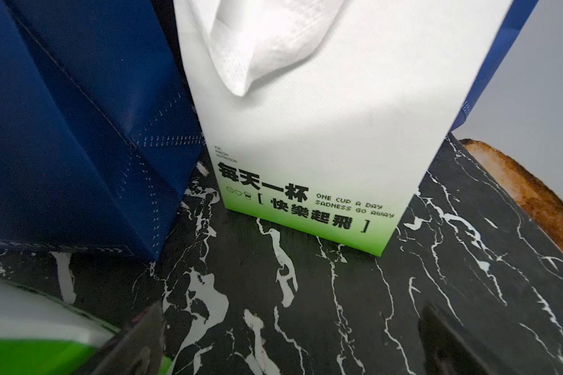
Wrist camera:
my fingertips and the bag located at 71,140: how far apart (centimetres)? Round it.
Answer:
11
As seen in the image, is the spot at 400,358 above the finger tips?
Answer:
no
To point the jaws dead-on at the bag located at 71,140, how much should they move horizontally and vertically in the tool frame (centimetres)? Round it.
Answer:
9 left; 5 up
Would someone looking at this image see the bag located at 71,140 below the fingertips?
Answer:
no
